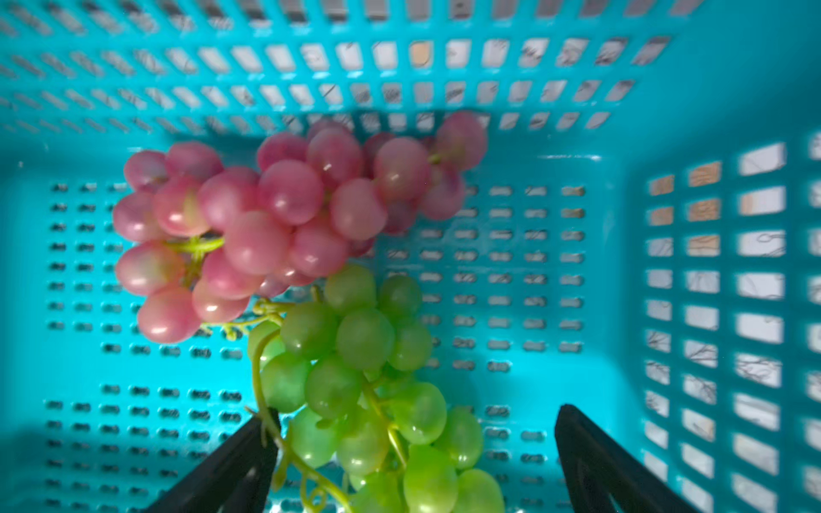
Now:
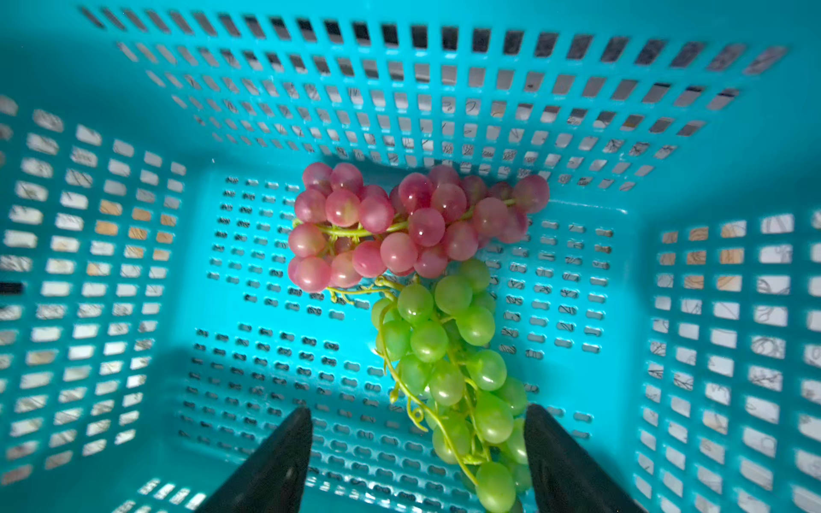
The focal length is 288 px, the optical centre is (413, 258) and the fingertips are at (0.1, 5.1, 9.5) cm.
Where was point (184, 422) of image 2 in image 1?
out of view
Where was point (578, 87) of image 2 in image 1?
out of view
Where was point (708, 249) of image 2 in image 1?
[722, 195]
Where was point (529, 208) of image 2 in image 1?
[462, 166]
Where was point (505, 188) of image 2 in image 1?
[428, 144]
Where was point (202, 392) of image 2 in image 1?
[68, 483]
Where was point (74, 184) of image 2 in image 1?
out of view
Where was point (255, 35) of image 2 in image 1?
out of view
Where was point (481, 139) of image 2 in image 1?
[373, 71]
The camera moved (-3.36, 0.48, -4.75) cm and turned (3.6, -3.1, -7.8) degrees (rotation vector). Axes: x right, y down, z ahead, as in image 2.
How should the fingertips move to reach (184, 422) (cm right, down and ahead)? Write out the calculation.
Same point in image 1: out of view, so can't triangulate
Depth by eye: about 19.1 cm
Right of the camera: about -15.3 cm
Down from the camera: about 10.2 cm
From the fingertips = (right, down, depth) - fingertips = (-15.3, 10.2, 19.1) - (0.1, 5.1, 9.5) = (-15.4, 5.1, 9.6) cm
Between the fingers? no
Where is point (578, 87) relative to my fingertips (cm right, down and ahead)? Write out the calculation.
Same point in image 1: out of view, so can't triangulate
Depth by eye: about 10.8 cm
Right of the camera: about 6.2 cm
Down from the camera: about -6.0 cm
From the fingertips = (right, down, depth) - fingertips = (6.2, -6.0, 10.8) - (0.1, 5.1, 9.5) = (6.1, -11.1, 1.3) cm
Between the fingers? no
